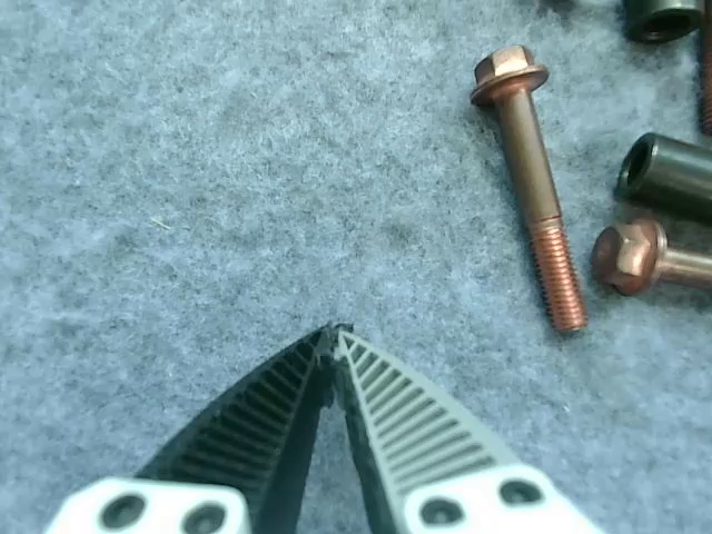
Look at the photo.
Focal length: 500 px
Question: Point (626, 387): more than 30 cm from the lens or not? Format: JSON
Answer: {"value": false}

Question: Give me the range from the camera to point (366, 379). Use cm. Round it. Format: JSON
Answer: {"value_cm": 11}

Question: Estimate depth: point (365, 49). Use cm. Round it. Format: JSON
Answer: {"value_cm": 14}

